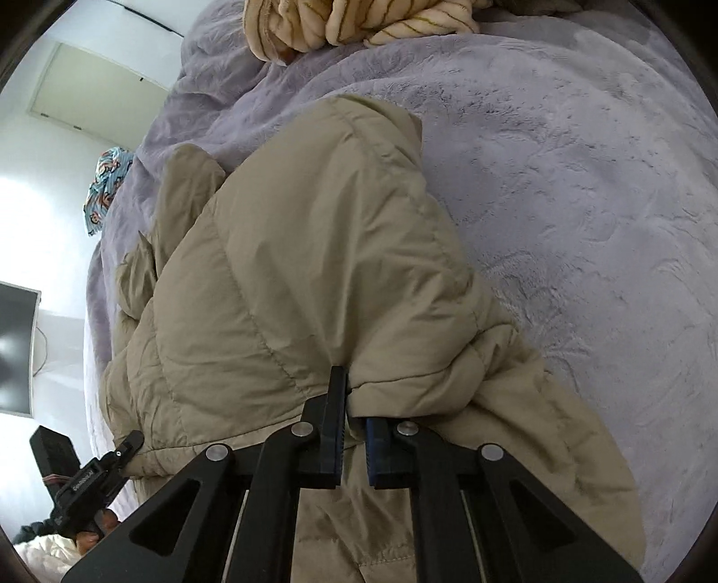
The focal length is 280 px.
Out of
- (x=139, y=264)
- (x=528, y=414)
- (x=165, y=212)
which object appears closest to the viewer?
(x=528, y=414)

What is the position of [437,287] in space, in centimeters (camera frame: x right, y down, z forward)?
(2.6, -0.6, 8.3)

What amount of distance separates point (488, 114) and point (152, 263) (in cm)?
31.4

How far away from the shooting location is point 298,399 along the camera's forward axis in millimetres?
118

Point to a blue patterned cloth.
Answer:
[105, 189]

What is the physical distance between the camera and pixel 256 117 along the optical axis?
0.276 metres

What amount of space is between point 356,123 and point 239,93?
44.3 centimetres

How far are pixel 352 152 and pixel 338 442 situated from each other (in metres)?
0.102

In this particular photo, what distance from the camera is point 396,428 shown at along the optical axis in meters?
0.079

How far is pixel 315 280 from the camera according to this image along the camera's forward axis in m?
0.099

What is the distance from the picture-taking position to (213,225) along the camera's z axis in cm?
15.2

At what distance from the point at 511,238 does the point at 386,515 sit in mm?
135

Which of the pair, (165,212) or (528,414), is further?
(165,212)

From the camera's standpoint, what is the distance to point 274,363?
0.116 metres

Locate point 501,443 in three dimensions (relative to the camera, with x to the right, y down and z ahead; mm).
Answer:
(53, 50, 79)

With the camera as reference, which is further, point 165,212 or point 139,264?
point 139,264

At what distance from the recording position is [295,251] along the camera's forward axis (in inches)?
4.13

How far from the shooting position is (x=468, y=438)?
0.084 meters

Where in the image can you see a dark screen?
[16,350]
